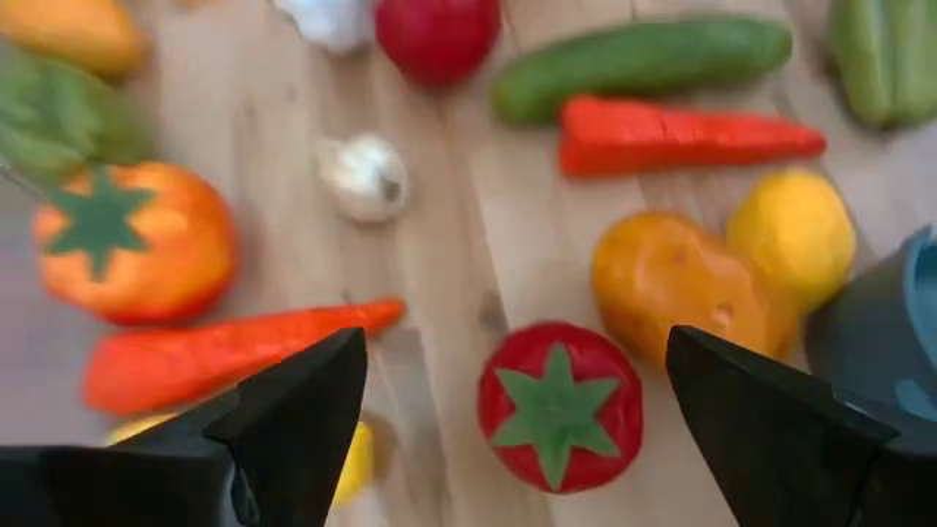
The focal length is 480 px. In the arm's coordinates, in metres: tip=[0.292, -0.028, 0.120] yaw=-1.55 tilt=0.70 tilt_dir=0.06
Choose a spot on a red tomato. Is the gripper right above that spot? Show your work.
Red tomato: at (560, 406)
Going straight down, the gripper lands at: (508, 385)
Error right in the image ~ 0.018 m
Error up in the image ~ -0.008 m
Image right, in the arm's axes = (cos(yaw), sin(yaw)) = (cos(-1.55), sin(-1.55)) = (0.021, -1.000)
Image up, in the arm's axes = (-sin(yaw), cos(yaw)) = (1.000, 0.021)
Move = error right * image right + error up * image up = 0.018 * (0.021, -1.000) + (-0.008) * (1.000, 0.021) = (-0.008, -0.018) m
Target = tip + move = (0.292, -0.028) + (-0.008, -0.018) = (0.284, -0.046) m
Distance to move = sqrt((-0.008)**2 + (-0.018)**2) = 0.01970 m
Lined up (within 0.02 m)? 0.01970 < 0.02, so yes
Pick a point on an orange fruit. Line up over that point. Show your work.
Orange fruit: at (666, 286)
Going straight down, the gripper lands at: (508, 385)
Error right in the image ~ 0.067 m
Error up in the image ~ 0.040 m
Image right, in the arm's axes = (cos(yaw), sin(yaw)) = (cos(-1.55), sin(-1.55)) = (0.021, -1.000)
Image up, in the arm's axes = (-sin(yaw), cos(yaw)) = (1.000, 0.021)
Move = error right * image right + error up * image up = 0.067 * (0.021, -1.000) + 0.040 * (1.000, 0.021) = (0.041, -0.066) m
Target = tip + move = (0.292, -0.028) + (0.041, -0.066) = (0.333, -0.094) m
Distance to move = sqrt(0.041**2 + (-0.066)**2) = 0.078 m
Already lined up (within 0.02 m)? 0.078 >= 0.02, so no
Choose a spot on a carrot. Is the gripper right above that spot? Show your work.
Carrot: at (221, 352)
Going straight down, the gripper lands at: (508, 385)
Error right in the image ~ -0.132 m
Error up in the image ~ 0.020 m
Image right, in the arm's axes = (cos(yaw), sin(yaw)) = (cos(-1.55), sin(-1.55)) = (0.021, -1.000)
Image up, in the arm's axes = (-sin(yaw), cos(yaw)) = (1.000, 0.021)
Move = error right * image right + error up * image up = -0.132 * (0.021, -1.000) + 0.020 * (1.000, 0.021) = (0.017, 0.132) m
Target = tip + move = (0.292, -0.028) + (0.017, 0.132) = (0.309, 0.104) m
Distance to move = sqrt(0.017**2 + 0.132**2) = 0.133 m
Lined up (within 0.02 m)? 0.133 >= 0.02, so no
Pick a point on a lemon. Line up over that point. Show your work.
Lemon: at (791, 230)
Going straight down, the gripper lands at: (508, 385)
Error right in the image ~ 0.125 m
Error up in the image ~ 0.065 m
Image right, in the arm's axes = (cos(yaw), sin(yaw)) = (cos(-1.55), sin(-1.55)) = (0.021, -1.000)
Image up, in the arm's axes = (-sin(yaw), cos(yaw)) = (1.000, 0.021)
Move = error right * image right + error up * image up = 0.125 * (0.021, -1.000) + 0.065 * (1.000, 0.021) = (0.068, -0.124) m
Target = tip + move = (0.292, -0.028) + (0.068, -0.124) = (0.360, -0.152) m
Distance to move = sqrt(0.068**2 + (-0.124)**2) = 0.141 m
Already lined up (within 0.02 m)? 0.141 >= 0.02, so no
